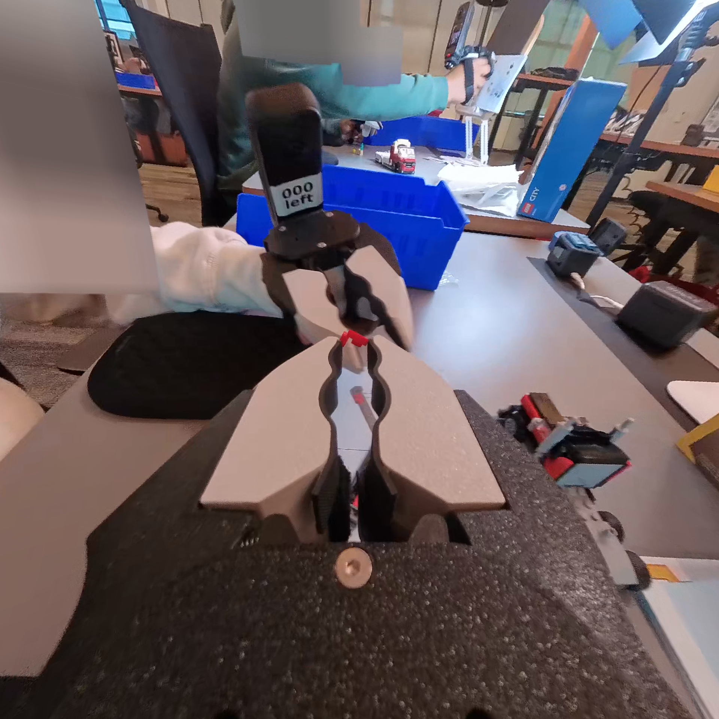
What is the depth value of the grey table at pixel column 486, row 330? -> About 385 mm.
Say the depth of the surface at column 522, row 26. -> About 849 mm.
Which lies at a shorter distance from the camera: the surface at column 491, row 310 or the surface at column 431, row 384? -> The surface at column 431, row 384.
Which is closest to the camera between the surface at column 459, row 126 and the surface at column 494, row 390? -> The surface at column 494, row 390.
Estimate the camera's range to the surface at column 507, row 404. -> About 295 mm.
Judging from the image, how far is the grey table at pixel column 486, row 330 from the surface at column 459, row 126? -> About 1426 mm.
